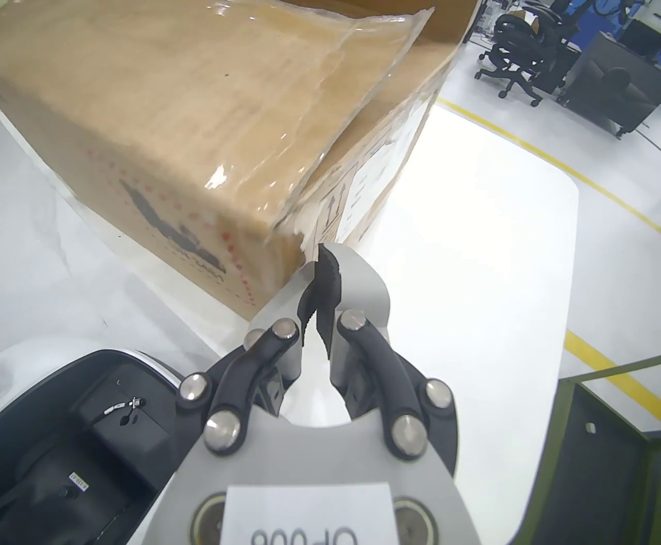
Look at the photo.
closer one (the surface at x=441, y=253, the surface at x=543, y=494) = the surface at x=441, y=253
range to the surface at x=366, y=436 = 60 millimetres
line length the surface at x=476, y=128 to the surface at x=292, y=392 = 567 millimetres
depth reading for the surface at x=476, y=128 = 461 millimetres
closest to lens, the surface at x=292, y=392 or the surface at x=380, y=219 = the surface at x=292, y=392
